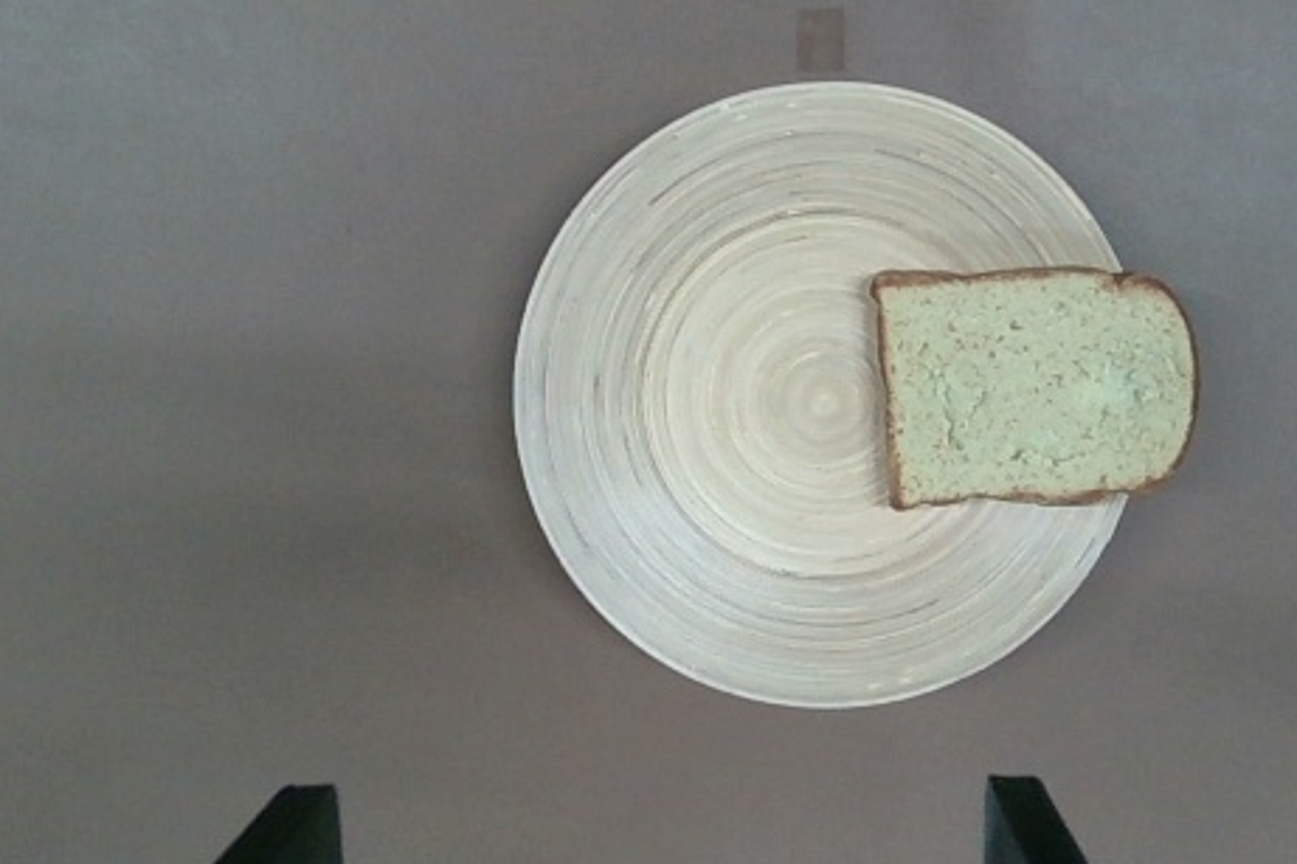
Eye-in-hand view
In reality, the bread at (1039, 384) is 14.0 centimetres wide.
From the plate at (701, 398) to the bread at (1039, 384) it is 16.3 centimetres.
